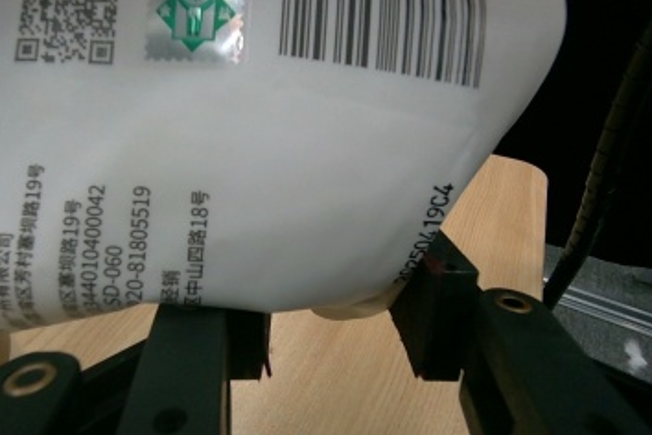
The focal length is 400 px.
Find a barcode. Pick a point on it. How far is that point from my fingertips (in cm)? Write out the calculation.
Where the fingertips would meet: pixel (323, 242), depth ≈ 11.4 cm
Barcode: pixel (409, 35), depth ≈ 6.2 cm
Forward = object depth - fingertip depth = 6.2 - 11.4 = -5.2 cm
Right of the fingertips ≈ 0.9 cm
Down from the fingertips ≈ -3.5 cm
Total distance = √(forward² + right² + down²) = √((-5.2)² + 0.9² + (-3.5)²) = 6.3 cm
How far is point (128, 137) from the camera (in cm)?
6.1
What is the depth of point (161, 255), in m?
0.063
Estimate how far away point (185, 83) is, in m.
0.061
